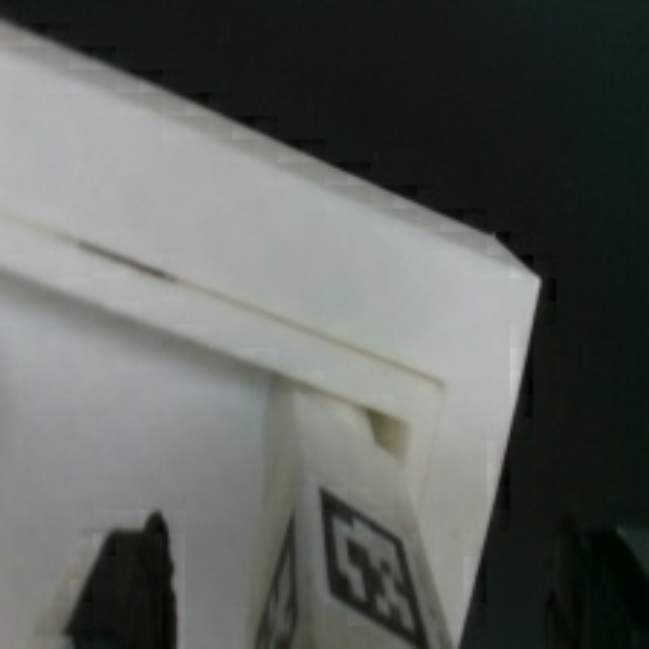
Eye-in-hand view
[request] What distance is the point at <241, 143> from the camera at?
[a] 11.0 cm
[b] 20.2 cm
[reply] a
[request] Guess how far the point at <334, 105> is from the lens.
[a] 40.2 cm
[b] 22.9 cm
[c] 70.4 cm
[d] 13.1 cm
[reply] d
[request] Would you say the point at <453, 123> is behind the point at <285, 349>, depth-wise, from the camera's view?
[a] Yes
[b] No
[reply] a
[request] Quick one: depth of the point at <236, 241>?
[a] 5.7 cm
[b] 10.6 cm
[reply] b
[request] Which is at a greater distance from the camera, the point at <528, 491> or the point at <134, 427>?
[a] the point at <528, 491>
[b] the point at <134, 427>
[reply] a
